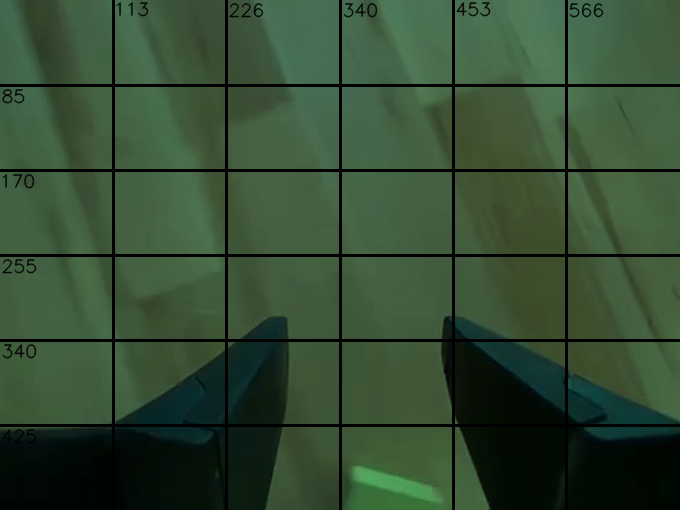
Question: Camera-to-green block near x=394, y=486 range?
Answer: Approx. 14.8 centimeters

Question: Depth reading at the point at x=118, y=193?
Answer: Approx. 16.8 centimeters

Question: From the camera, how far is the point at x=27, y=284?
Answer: Approx. 16.4 centimeters

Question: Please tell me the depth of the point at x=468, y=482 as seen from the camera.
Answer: Approx. 15.8 centimeters

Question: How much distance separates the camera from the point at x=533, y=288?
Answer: Approx. 16.5 centimeters

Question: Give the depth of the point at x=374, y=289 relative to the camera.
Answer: Approx. 16.5 centimeters

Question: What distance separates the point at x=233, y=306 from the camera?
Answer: Approx. 16.4 centimeters

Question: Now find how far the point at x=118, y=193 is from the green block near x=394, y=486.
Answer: Approx. 14.1 centimeters

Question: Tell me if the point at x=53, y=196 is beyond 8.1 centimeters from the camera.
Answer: Yes

